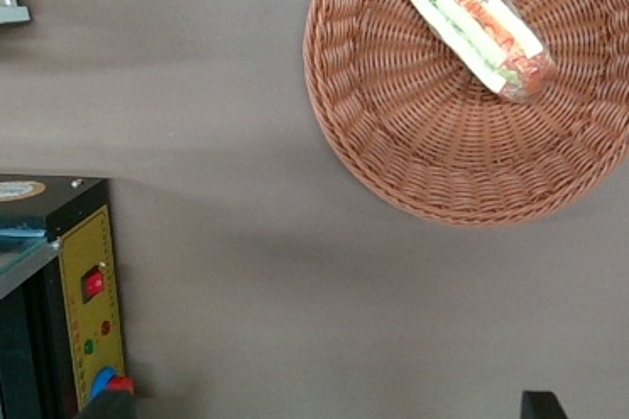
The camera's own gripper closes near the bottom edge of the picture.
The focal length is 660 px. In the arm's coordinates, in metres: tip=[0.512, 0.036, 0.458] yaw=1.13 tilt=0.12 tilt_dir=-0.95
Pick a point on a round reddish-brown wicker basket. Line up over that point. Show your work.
Round reddish-brown wicker basket: at (379, 117)
Going straight down, the gripper lands at: (392, 118)
Offset right in the picture ≈ -0.012 m
Offset up in the picture ≈ 0.001 m
Picture right, in the arm's axes = (cos(yaw), sin(yaw)) = (cos(1.13), sin(1.13)) = (0.427, 0.904)
Picture up, in the arm's axes = (-sin(yaw), cos(yaw)) = (-0.904, 0.427)
Move = offset right · picture right + offset up · picture up = -0.012 · (0.427, 0.904) + 0.001 · (-0.904, 0.427) = (-0.006, -0.010) m
Target = tip + move = (0.512, 0.036) + (-0.006, -0.010) = (0.506, 0.026) m
Distance to move = √((-0.006)² + (-0.010)²) = 0.012 m
Lined up already (within 0.02 m)? 0.012 < 0.02, so yes
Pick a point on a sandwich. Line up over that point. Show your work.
Sandwich: at (474, 21)
Going straight down, the gripper lands at: (392, 118)
Offset right in the picture ≈ 0.063 m
Offset up in the picture ≈ 0.086 m
Picture right, in the arm's axes = (cos(yaw), sin(yaw)) = (cos(1.13), sin(1.13)) = (0.427, 0.904)
Picture up, in the arm's axes = (-sin(yaw), cos(yaw)) = (-0.904, 0.427)
Move = offset right · picture right + offset up · picture up = 0.063 · (0.427, 0.904) + 0.086 · (-0.904, 0.427) = (-0.051, 0.094) m
Target = tip + move = (0.512, 0.036) + (-0.051, 0.094) = (0.461, 0.130) m
Distance to move = √((-0.051)² + 0.094²) = 0.107 m
Lined up already (within 0.02 m)? 0.107 ≥ 0.02, so no
